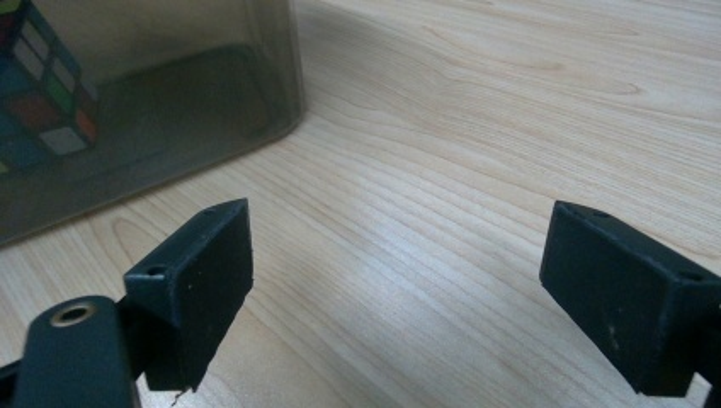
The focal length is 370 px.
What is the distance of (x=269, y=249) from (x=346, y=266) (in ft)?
0.108

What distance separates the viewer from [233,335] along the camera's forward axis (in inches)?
5.08

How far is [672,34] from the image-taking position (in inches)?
9.08

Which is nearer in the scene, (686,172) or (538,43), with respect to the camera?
(686,172)

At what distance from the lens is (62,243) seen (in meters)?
0.161

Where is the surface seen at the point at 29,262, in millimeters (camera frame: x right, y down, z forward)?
(-140, 25, 156)

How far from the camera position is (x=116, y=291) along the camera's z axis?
144mm

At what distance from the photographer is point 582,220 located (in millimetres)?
82

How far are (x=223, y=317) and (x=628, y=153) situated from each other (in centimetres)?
18.4

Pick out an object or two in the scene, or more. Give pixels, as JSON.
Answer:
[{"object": "colour-tiled puzzle cube", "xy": [43, 84]}]

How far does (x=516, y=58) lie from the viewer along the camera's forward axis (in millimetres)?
227

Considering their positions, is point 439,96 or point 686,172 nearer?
point 686,172

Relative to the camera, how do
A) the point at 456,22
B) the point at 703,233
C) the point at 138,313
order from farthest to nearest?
the point at 456,22 → the point at 703,233 → the point at 138,313

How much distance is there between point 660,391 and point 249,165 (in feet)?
0.554

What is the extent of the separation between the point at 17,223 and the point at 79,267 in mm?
44

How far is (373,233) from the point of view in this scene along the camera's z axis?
15.2 centimetres

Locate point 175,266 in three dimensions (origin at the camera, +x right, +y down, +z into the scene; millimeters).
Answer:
(-32, 11, 64)

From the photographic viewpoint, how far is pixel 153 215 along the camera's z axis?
0.550 ft
